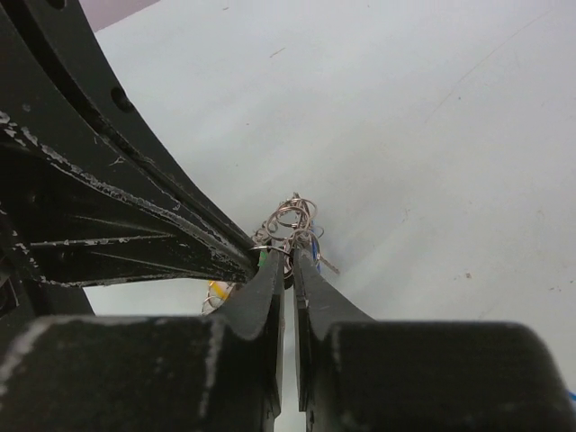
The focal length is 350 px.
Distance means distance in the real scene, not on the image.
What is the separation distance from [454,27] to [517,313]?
1.164ft

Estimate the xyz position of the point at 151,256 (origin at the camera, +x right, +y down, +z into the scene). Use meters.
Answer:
(-0.058, 0.016, 0.144)

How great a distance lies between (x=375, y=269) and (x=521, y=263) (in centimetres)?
11.2

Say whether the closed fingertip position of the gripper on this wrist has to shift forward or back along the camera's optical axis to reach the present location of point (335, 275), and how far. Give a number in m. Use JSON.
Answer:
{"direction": "forward", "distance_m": 0.134}

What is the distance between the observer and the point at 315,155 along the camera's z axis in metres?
0.351

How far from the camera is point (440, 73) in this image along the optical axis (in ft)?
1.286

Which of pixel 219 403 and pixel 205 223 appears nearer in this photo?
pixel 219 403

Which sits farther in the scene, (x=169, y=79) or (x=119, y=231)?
(x=169, y=79)

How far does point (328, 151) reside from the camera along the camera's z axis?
351mm

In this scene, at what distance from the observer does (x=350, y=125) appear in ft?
1.201

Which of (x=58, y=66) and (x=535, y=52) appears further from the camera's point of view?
(x=535, y=52)

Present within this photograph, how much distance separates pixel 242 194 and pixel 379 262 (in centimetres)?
14.0

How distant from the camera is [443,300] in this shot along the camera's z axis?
0.263m

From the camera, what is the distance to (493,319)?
252mm

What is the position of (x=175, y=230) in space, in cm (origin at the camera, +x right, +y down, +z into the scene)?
(-4.3, 0.5, 13.1)

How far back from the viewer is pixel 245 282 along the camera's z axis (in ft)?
0.499

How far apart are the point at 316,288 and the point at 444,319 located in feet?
0.641

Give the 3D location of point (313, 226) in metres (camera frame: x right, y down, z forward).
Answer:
(0.019, 0.007, 0.309)

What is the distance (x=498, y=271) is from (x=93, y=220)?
275 mm

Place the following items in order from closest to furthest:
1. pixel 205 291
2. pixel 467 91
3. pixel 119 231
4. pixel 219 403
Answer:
1. pixel 219 403
2. pixel 119 231
3. pixel 205 291
4. pixel 467 91

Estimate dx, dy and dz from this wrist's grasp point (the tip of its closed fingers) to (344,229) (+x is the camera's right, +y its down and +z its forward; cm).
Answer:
(4.6, -0.6, 15.4)

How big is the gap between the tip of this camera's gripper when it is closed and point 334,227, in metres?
0.162

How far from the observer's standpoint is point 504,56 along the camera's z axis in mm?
395

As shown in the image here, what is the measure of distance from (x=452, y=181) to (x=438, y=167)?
1.8 cm

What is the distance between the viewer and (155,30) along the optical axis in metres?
0.503

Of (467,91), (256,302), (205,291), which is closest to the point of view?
(256,302)

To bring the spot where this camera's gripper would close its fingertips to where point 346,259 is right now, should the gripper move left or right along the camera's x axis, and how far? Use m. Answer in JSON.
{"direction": "right", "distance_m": 0.045}
